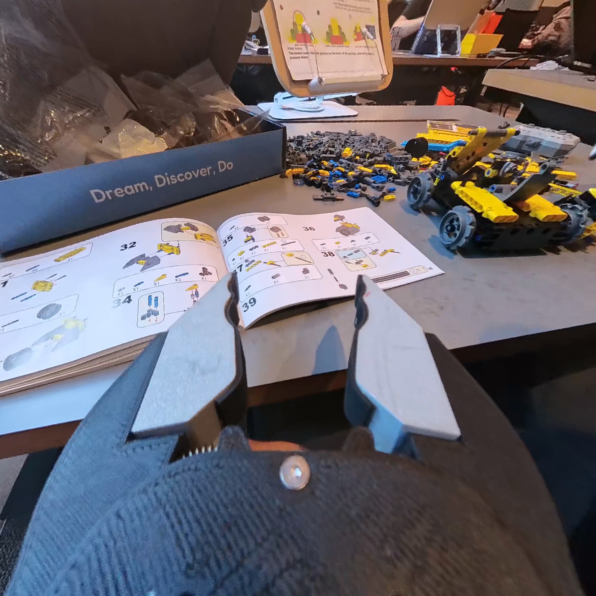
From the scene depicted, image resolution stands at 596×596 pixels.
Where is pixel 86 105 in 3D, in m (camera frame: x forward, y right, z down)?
(0.244, -0.207, -0.188)

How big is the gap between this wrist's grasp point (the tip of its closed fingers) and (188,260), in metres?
0.09

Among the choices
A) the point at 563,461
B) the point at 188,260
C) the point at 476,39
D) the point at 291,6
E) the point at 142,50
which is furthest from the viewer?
the point at 476,39

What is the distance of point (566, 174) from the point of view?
38.0cm

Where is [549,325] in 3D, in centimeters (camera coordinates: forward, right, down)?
(18.8, 19.0, 2.0)

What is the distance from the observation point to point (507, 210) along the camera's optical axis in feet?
0.74

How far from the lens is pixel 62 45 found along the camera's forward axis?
22.8cm

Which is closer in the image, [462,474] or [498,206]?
[462,474]

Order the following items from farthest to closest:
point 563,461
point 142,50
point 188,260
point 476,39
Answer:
1. point 476,39
2. point 142,50
3. point 563,461
4. point 188,260

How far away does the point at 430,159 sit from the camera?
409mm

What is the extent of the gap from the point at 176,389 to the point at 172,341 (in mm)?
21

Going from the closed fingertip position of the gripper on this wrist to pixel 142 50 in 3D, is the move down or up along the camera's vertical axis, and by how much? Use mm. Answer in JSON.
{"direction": "up", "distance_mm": 273}

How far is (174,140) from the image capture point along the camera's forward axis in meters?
0.27

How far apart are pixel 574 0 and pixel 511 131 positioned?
2.844 feet

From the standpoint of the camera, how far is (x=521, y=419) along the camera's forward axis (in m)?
0.25

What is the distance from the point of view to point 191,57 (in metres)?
0.32

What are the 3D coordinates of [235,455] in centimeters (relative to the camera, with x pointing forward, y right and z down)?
(5.2, -1.3, 3.3)

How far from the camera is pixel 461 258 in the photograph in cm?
24.0

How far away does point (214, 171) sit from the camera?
0.29 metres

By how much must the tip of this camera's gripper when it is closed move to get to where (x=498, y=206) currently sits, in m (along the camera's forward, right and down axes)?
(0.080, 0.186, -0.070)

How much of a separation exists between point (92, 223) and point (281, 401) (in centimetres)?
24.9

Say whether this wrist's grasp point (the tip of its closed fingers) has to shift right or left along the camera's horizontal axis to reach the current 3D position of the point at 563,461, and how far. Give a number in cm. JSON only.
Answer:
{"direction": "right", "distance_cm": 22.9}

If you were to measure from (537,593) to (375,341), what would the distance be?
58 millimetres

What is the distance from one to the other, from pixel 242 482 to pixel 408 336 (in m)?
0.07

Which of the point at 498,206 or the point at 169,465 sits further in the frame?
the point at 498,206

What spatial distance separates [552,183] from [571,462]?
37.1cm
